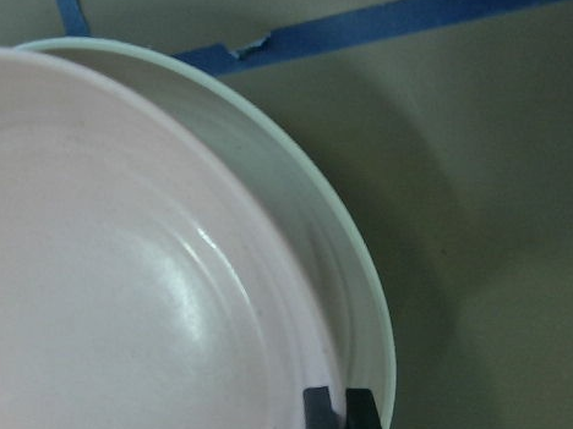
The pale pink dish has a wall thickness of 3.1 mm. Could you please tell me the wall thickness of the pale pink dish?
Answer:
The pale pink dish has a wall thickness of 3.1 mm.
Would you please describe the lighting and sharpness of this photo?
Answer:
The photo is dim and somewhat soft, with a muted glare on the upper dish.
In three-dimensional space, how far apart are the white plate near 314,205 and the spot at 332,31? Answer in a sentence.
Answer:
The distance is about 5.3 centimetres.
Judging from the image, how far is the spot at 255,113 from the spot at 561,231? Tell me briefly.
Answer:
Best guess: 9.6 centimetres.
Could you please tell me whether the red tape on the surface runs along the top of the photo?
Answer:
The tape is blue, not red.
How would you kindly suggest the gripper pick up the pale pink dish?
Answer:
Pinch its rim gently and keep it level.
